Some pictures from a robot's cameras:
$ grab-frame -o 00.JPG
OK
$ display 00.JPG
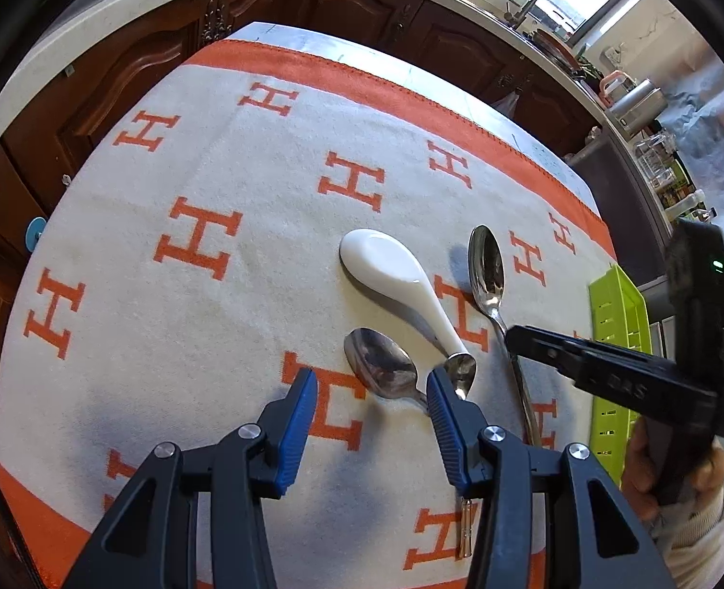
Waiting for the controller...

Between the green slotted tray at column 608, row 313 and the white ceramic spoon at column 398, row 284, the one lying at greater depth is the green slotted tray.
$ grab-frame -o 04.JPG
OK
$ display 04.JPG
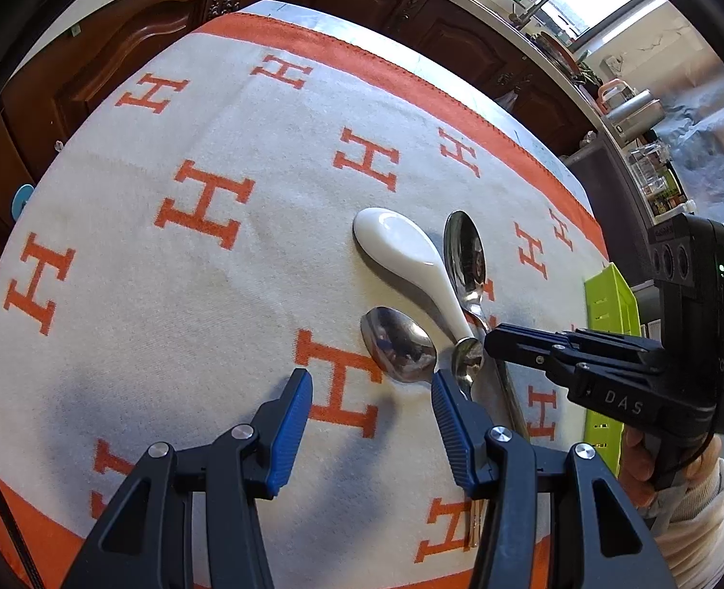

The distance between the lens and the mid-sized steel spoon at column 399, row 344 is 14.5 cm.
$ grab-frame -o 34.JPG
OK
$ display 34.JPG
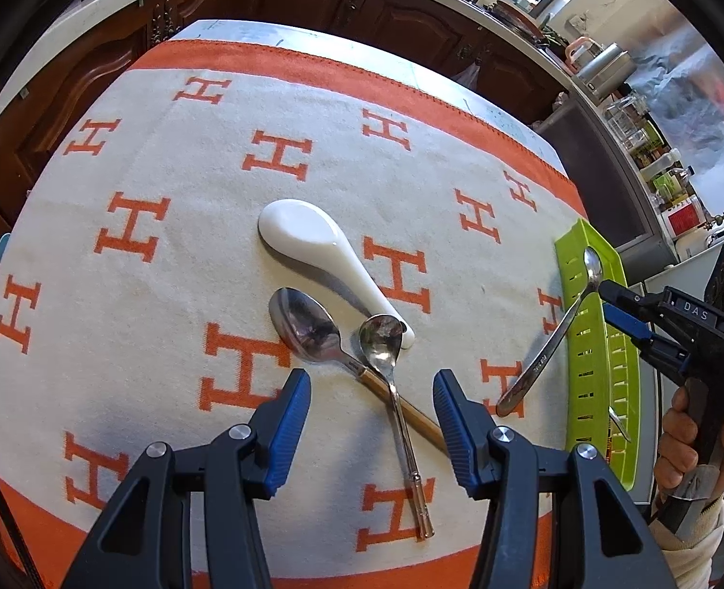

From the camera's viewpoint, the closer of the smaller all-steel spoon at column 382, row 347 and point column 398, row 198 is the smaller all-steel spoon at column 382, row 347.
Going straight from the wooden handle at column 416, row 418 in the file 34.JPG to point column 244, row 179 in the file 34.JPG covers 18.3 cm.
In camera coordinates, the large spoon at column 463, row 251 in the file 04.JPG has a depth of 17.4 cm.
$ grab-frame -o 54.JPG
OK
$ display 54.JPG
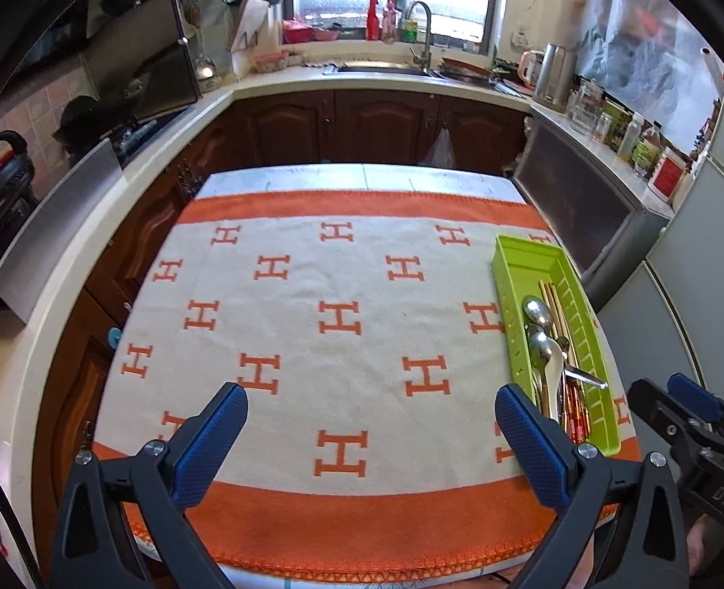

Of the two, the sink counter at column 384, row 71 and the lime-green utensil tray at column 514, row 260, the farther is the sink counter.
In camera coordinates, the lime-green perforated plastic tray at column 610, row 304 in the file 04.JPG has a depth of 24.6 cm.
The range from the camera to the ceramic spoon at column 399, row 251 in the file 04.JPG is 15.5 cm.
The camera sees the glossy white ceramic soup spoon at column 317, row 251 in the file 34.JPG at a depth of 15.6 cm.
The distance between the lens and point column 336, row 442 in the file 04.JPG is 12.6 cm.
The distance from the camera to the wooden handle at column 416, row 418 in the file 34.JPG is 15.6 cm.
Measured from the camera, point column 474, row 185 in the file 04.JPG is 23.6 cm away.
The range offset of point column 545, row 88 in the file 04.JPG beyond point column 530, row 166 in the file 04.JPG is 32.3 cm.
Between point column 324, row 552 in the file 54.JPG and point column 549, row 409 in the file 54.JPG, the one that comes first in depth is point column 324, row 552 in the file 54.JPG.
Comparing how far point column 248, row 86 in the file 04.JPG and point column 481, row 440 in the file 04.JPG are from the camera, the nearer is point column 481, row 440 in the file 04.JPG.
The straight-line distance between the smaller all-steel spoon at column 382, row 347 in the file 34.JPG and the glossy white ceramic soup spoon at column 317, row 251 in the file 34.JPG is 6.3 cm.
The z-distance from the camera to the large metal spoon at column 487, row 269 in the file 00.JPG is 19.3 cm.
